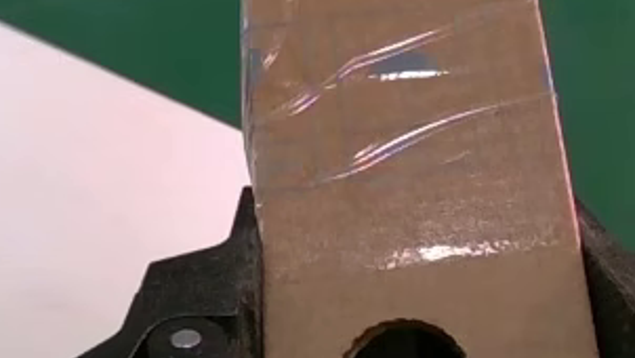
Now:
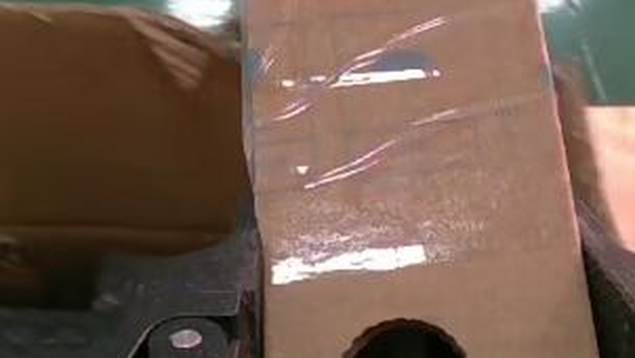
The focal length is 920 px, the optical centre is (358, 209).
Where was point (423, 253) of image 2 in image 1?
moved
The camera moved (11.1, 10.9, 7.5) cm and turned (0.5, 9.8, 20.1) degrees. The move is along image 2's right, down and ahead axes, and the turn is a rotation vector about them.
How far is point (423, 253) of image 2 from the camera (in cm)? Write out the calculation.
Match in image 1: it moved, so can't triangulate
Estimated depth ≈ 13.7 cm
